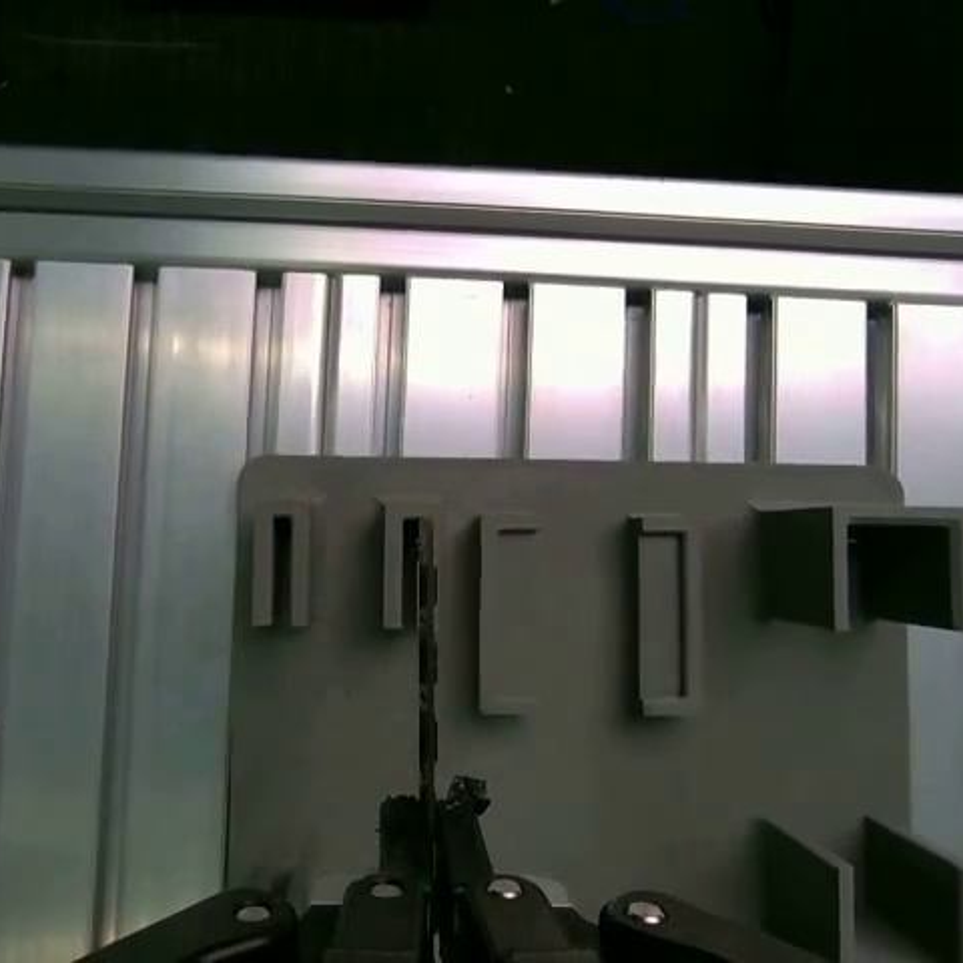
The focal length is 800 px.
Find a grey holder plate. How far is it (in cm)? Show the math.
Location: (671, 691)
Edge pixels: (231, 700), (907, 715)
Span in pixels = sqrt((907 - 231)^2 + (715 - 700)^2) = 676 px
Real span: about 20.7 cm
Distance from the camera = focal length * real span / span in pixels = 800 * 20.7 / 676 = 24.5 cm
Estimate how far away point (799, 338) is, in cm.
25.4
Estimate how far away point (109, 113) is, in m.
1.06
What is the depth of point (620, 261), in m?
0.25
